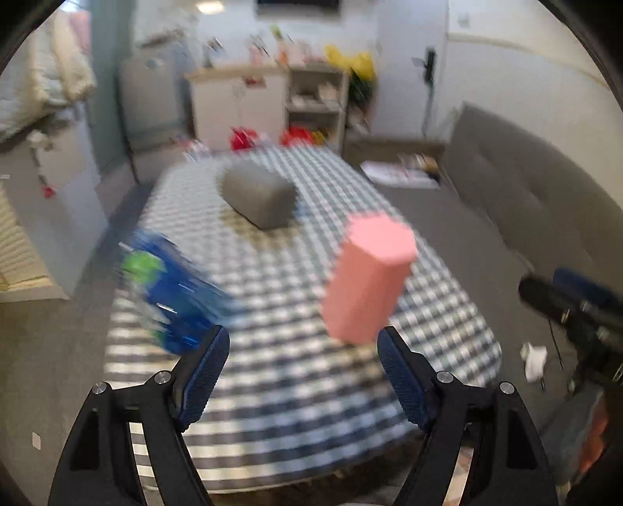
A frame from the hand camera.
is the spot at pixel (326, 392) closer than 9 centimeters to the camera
no
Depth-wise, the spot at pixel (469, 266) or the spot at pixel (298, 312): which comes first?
spot at pixel (298, 312)
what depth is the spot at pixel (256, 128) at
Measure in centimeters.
161.5
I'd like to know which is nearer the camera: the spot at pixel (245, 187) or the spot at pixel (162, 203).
spot at pixel (245, 187)
